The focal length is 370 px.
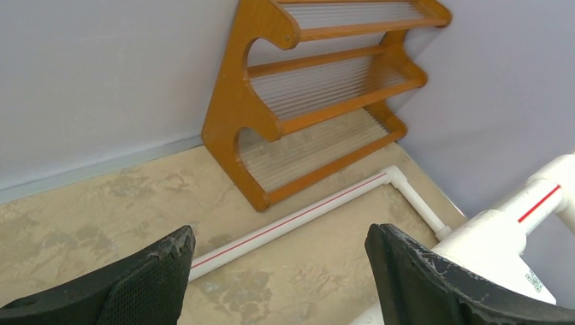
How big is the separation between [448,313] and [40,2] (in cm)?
43.6

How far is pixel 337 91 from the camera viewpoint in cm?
82.9

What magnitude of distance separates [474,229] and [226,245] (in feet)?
1.41

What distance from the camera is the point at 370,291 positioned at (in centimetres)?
60.7

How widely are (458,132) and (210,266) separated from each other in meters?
0.62

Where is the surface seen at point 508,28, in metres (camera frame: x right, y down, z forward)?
(0.432, -0.261, 0.694)

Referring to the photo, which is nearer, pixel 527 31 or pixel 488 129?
pixel 527 31

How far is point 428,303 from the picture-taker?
94 millimetres

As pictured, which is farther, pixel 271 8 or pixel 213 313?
pixel 213 313

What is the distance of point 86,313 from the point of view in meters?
0.07

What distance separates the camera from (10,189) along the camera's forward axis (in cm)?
52.1

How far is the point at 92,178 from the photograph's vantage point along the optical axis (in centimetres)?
57.3

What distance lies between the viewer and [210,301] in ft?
1.68

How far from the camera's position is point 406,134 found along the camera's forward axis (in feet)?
3.05

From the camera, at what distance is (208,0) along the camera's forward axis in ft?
1.56

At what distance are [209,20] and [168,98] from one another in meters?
0.14

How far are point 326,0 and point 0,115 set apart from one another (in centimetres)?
46.5

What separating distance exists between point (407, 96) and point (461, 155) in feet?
0.64

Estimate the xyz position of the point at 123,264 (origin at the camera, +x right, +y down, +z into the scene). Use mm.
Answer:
(-45, 28, 104)

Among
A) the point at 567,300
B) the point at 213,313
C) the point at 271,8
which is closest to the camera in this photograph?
the point at 271,8

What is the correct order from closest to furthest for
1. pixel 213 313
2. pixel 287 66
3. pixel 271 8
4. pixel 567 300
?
pixel 271 8 → pixel 213 313 → pixel 287 66 → pixel 567 300

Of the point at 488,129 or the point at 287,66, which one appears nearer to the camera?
the point at 287,66

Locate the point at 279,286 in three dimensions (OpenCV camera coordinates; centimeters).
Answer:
(-1.2, 19.0, 56.1)
